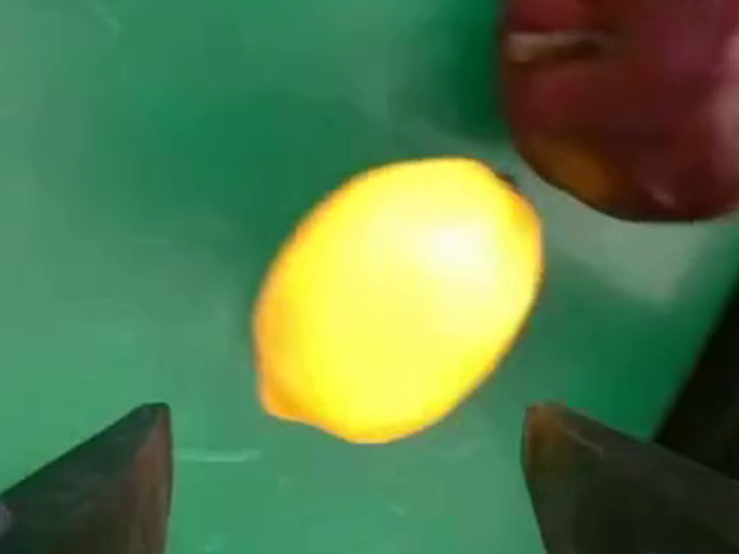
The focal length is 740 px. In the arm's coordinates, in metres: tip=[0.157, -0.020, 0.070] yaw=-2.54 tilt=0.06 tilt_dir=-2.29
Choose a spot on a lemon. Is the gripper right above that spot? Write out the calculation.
Lemon: at (401, 286)
Going straight down, the gripper lands at: (335, 347)
Offset right in the image ≈ 0.012 m
Offset up in the image ≈ 0.012 m
Image right, in the arm's axes = (cos(yaw), sin(yaw)) = (cos(-2.54), sin(-2.54)) = (-0.824, -0.566)
Image up, in the arm's axes = (-sin(yaw), cos(yaw)) = (0.566, -0.824)
Move = offset right × image right + offset up × image up = 0.012 × (-0.824, -0.566) + 0.012 × (0.566, -0.824) = (-0.003, -0.017) m
New position = tip + move = (0.157, -0.020) + (-0.003, -0.017) = (0.154, -0.037) m
Distance to move = √((-0.003)² + (-0.017)²) = 0.017 m
Lined up (within 0.02 m)? 0.017 < 0.02, so yes
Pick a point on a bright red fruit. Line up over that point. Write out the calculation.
Bright red fruit: at (713, 16)
Going straight down, the gripper lands at: (335, 347)
Offset right in the image ≈ 0.059 m
Offset up in the image ≈ 0.060 m
Image right, in the arm's axes = (cos(yaw), sin(yaw)) = (cos(-2.54), sin(-2.54)) = (-0.824, -0.566)
Image up, in the arm's axes = (-sin(yaw), cos(yaw)) = (0.566, -0.824)
Move = offset right × image right + offset up × image up = 0.059 × (-0.824, -0.566) + 0.060 × (0.566, -0.824) = (-0.015, -0.083) m
New position = tip + move = (0.157, -0.020) + (-0.015, -0.083) = (0.142, -0.103) m
Distance to move = √((-0.015)² + (-0.083)²) = 0.084 m
Already lined up (within 0.02 m)? 0.084 ≥ 0.02, so no
